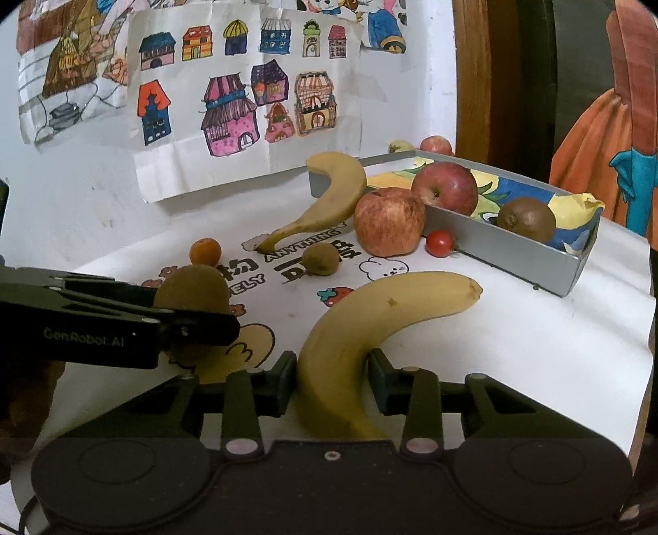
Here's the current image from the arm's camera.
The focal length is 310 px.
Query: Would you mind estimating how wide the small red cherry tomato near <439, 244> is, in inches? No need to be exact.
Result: about 1 in
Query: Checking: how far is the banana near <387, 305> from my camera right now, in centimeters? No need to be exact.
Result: about 16 cm
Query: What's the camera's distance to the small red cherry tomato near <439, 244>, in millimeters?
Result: about 258 mm
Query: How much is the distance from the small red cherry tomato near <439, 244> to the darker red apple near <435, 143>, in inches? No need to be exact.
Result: about 15 in
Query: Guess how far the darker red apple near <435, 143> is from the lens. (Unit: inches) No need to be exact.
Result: about 21 in
